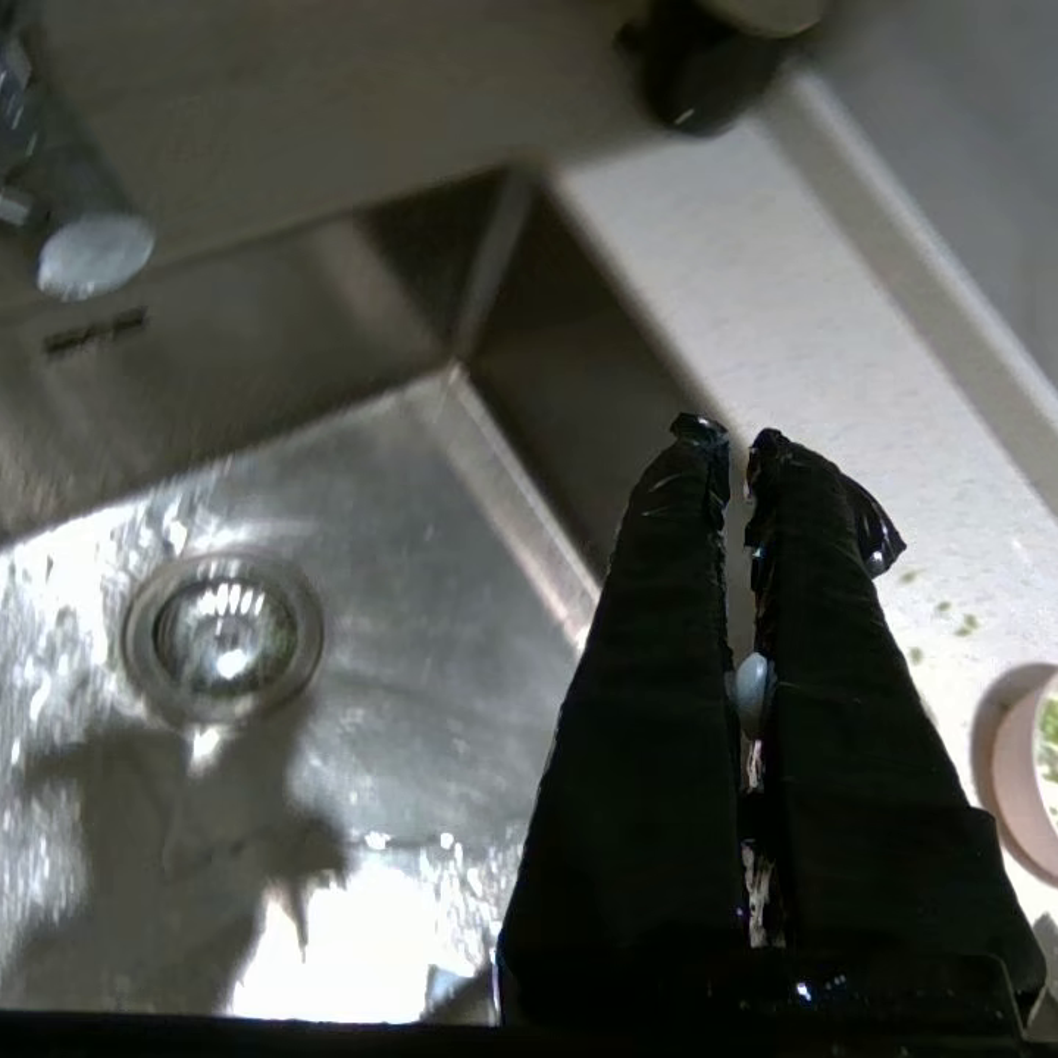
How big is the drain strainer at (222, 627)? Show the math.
Real span ≈ 10.9 cm
Edge pixels: (222, 554), (222, 722)
Apparent span = 722 − 554 = 168 px
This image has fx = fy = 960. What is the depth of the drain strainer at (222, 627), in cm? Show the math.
Distance from the camera = focal length × real span / apparent span = 960 × 10.9 / 168 = 62.3 cm
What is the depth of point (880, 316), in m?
0.599
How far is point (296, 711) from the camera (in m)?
0.612
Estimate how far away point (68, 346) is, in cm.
45.8
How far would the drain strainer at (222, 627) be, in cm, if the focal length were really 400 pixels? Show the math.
Distance from the camera = focal length × real span / apparent span = 400 × 10.9 / 168 = 26.0 cm
